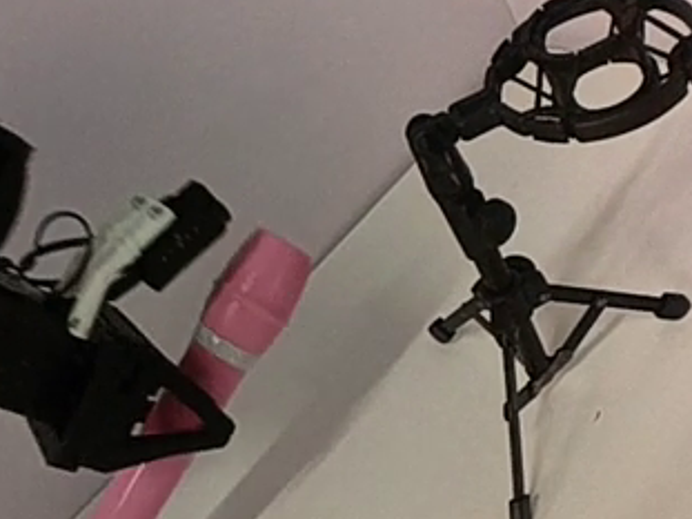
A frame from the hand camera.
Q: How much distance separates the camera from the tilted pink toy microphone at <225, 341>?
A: 0.406 m
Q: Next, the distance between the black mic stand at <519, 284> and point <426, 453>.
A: 0.131 m
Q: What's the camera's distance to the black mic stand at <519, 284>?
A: 0.392 m
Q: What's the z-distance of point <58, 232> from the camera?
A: 0.501 m
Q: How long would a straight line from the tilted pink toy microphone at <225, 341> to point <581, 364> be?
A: 0.214 m
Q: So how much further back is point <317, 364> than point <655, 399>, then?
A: 0.151 m
